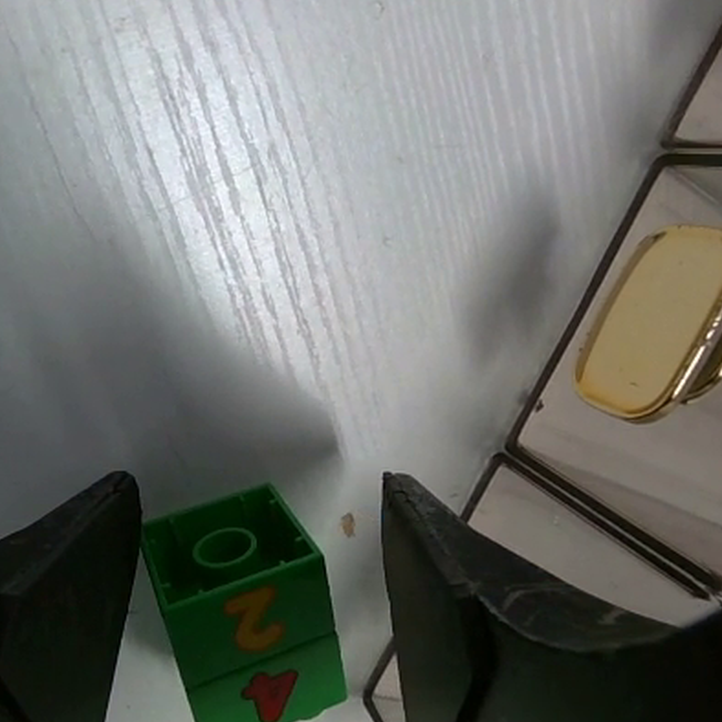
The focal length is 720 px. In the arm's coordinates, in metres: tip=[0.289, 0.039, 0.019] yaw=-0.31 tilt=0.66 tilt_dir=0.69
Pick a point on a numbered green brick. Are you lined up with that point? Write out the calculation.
Numbered green brick: pixel (237, 570)
Going straight down, the gripper lands at: (257, 489)
Offset right in the image ≈ -0.010 m
Offset up in the image ≈ -0.009 m
Image right, in the arm's axes = (cos(yaw), sin(yaw)) = (cos(-0.31), sin(-0.31)) = (0.952, -0.305)
Image up, in the arm's axes = (-sin(yaw), cos(yaw)) = (0.305, 0.952)
Move = offset right · image right + offset up · image up = -0.010 · (0.952, -0.305) + (-0.009) · (0.305, 0.952) = (-0.012, -0.006) m
Goal = tip + move = (0.289, 0.039) + (-0.012, -0.006) = (0.277, 0.033) m
Length of the move = √((-0.012)² + (-0.006)²) = 0.013 m
Lined up (within 0.02 m)? 0.013 < 0.02, so yes
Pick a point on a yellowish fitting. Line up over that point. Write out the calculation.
Yellowish fitting: pixel (669, 332)
Going straight down, the gripper lands at: (257, 489)
Offset right in the image ≈ 0.069 m
Offset up in the image ≈ 0.034 m
Image right, in the arm's axes = (cos(yaw), sin(yaw)) = (cos(-0.31), sin(-0.31)) = (0.952, -0.305)
Image up, in the arm's axes = (-sin(yaw), cos(yaw)) = (0.305, 0.952)
Move = offset right · image right + offset up · image up = 0.069 · (0.952, -0.305) + 0.034 · (0.305, 0.952) = (0.076, 0.011) m
Goal = tip + move = (0.289, 0.039) + (0.076, 0.011) = (0.365, 0.050) m
Length of the move = √(0.076² + 0.011²) = 0.077 m
Lined up already (within 0.02 m)? 0.077 ≥ 0.02, so no
